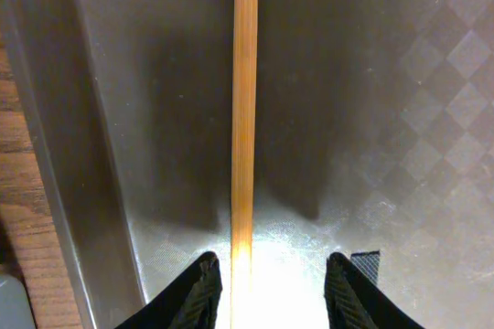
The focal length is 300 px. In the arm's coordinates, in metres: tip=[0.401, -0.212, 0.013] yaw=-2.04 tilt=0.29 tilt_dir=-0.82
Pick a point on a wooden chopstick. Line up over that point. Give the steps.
Wooden chopstick: at (244, 109)
Spot straight below the gripper: (261, 247)
Offset right in the image ≈ -0.006 m
Offset up in the image ≈ 0.051 m
Image right, in the arm's axes = (cos(yaw), sin(yaw)) = (cos(-2.04), sin(-2.04)) = (-0.452, -0.892)
Image up, in the arm's axes = (-sin(yaw), cos(yaw)) = (0.892, -0.452)
Move = offset right · image right + offset up · image up = -0.006 · (-0.452, -0.892) + 0.051 · (0.892, -0.452) = (0.048, -0.018) m
Target = tip + move = (0.401, -0.212) + (0.048, -0.018) = (0.449, -0.230) m
Length of the move = √(0.048² + (-0.018)²) = 0.051 m
Lined up already (within 0.02 m)? 0.051 ≥ 0.02, so no
